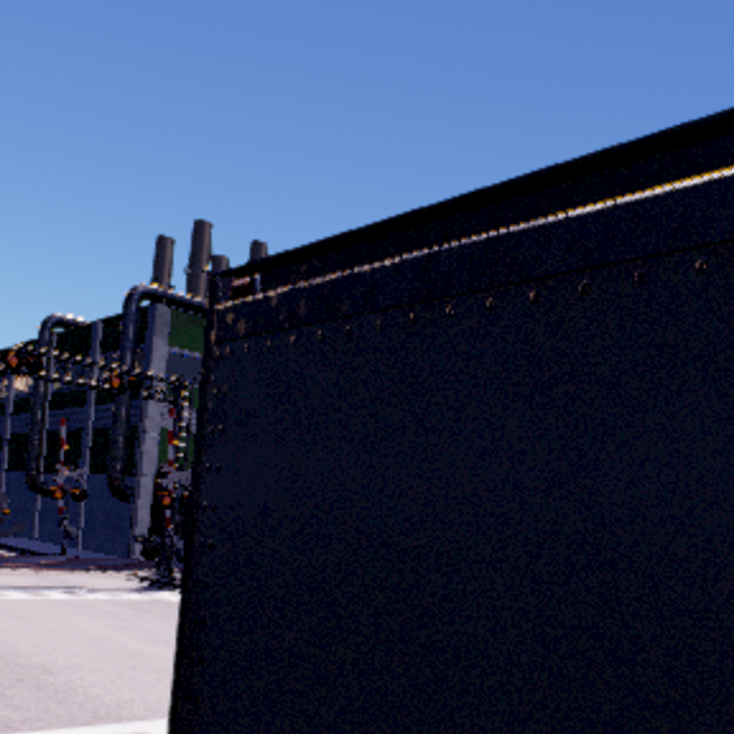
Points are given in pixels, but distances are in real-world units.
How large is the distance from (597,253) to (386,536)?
79 centimetres

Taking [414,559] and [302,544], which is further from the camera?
[302,544]

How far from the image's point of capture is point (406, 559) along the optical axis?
72.6 inches

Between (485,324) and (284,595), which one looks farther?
(284,595)

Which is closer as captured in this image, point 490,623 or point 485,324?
point 490,623

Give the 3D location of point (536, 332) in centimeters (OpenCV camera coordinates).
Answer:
(35, -6, 170)

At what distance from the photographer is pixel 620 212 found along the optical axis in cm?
159

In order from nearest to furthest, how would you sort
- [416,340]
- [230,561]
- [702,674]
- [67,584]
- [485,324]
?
[702,674] < [485,324] < [416,340] < [230,561] < [67,584]

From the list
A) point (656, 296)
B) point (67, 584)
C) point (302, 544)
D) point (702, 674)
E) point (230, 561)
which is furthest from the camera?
point (67, 584)

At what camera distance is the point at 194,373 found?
51.0 m

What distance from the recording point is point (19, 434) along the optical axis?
212 feet

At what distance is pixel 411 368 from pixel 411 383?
0.04m

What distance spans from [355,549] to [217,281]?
111 cm

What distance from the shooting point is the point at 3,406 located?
224 ft

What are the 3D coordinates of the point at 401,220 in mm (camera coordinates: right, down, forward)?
(89, -338, 2097)

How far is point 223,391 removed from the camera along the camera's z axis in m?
2.61

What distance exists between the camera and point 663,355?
1.46m

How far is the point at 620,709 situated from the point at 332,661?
83cm

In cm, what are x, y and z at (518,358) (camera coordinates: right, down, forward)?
(32, -1, 172)

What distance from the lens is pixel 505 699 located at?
154 centimetres

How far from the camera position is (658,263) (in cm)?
152

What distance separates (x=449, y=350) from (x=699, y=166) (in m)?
0.62

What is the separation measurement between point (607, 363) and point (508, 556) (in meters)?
0.43
